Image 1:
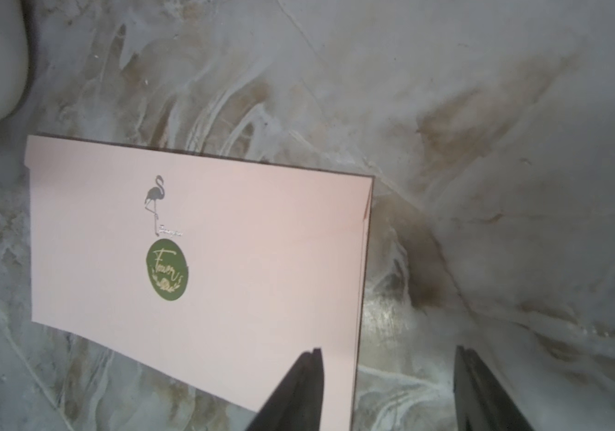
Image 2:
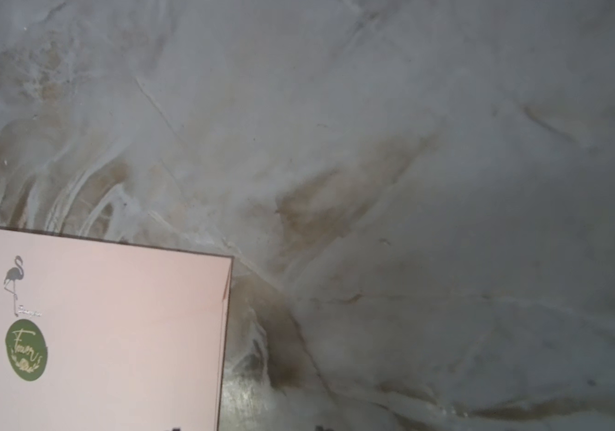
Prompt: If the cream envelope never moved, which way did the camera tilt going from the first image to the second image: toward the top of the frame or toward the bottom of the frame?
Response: toward the top of the frame

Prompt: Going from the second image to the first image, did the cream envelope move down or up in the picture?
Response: up

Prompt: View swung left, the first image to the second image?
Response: no

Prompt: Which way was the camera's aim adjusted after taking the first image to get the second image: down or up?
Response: up

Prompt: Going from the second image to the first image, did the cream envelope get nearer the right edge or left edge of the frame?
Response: right edge

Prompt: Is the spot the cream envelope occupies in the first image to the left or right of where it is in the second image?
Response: right

